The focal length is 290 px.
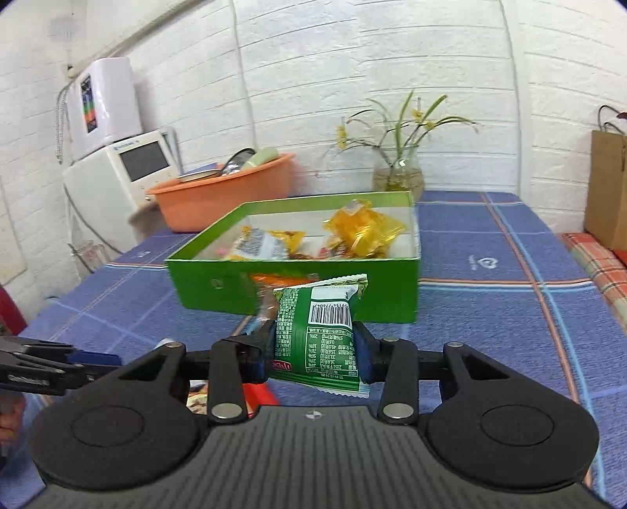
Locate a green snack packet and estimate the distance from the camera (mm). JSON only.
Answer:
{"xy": [319, 333], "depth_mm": 120}

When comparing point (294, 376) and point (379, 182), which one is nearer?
point (294, 376)

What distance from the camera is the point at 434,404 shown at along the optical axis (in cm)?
17.5

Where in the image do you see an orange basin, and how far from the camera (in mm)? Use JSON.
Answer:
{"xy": [223, 192], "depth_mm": 521}

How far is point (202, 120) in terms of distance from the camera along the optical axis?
0.75 m

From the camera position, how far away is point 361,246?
0.30m

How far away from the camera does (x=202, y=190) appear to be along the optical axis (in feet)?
1.72

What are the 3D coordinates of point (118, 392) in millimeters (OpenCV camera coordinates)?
(-48, 33, 53)

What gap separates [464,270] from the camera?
32.3 cm

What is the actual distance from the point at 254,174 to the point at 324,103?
270 mm

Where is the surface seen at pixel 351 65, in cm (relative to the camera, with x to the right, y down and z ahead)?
(8.0, -43.6, 56.5)

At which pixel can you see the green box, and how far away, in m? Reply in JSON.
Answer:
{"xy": [392, 290], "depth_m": 0.249}

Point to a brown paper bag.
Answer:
(605, 188)

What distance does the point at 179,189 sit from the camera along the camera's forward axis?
539 millimetres

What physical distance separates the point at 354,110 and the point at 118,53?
0.93m

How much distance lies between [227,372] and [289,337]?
52 millimetres

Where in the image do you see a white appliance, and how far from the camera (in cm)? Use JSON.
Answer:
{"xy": [117, 176], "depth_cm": 64.1}

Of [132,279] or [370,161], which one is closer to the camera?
[132,279]

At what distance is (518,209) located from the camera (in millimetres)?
468

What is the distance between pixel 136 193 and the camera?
68.1cm

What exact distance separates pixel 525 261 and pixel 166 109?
1.01m

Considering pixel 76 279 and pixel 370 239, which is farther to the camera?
pixel 76 279
